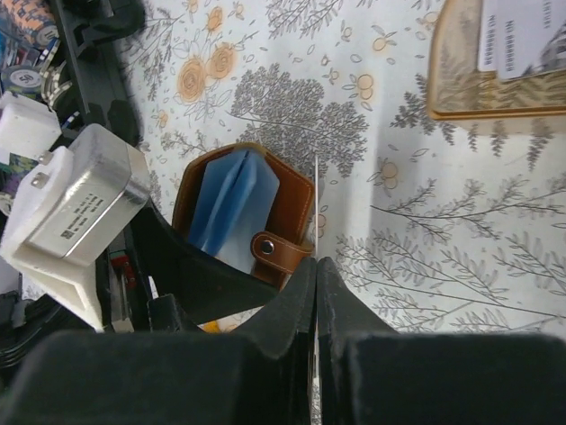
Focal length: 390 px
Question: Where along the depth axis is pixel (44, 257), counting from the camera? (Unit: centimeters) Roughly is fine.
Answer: Roughly 14 cm.

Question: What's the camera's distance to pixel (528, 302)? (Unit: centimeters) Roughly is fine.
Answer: Approximately 19 cm.

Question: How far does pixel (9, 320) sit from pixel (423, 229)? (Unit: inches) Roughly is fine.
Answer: roughly 8 in

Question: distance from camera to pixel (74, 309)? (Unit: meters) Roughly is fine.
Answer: Roughly 0.15 m.

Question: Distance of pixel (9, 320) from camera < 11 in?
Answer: Yes

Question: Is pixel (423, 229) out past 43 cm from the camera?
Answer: No

